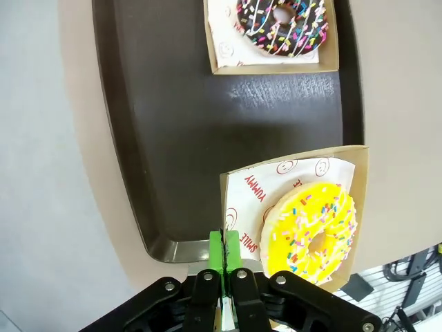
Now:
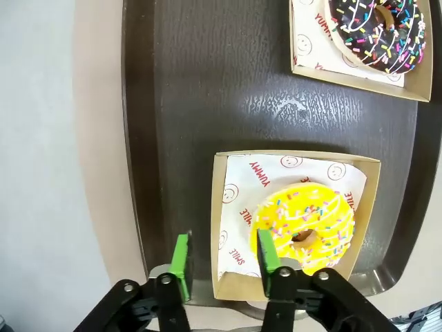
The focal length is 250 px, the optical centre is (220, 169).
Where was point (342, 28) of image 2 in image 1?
[247, 32]
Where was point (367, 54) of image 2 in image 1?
[269, 48]
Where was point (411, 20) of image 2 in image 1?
[307, 10]
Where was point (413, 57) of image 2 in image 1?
[313, 38]
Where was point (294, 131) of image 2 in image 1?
[231, 115]
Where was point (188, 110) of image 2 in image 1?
[152, 112]
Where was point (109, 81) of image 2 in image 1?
[94, 101]
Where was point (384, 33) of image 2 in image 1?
[281, 28]
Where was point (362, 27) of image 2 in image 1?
[261, 28]
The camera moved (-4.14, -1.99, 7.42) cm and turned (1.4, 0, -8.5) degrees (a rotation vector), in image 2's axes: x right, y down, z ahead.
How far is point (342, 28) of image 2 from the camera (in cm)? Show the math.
Match in image 1: (247, 32)
Lens distortion: too large to triangulate
Estimated depth ≈ 14.1 cm
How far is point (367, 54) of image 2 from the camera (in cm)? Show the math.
Match in image 1: (269, 48)
Lens distortion: too large to triangulate
Estimated depth ≈ 14.3 cm
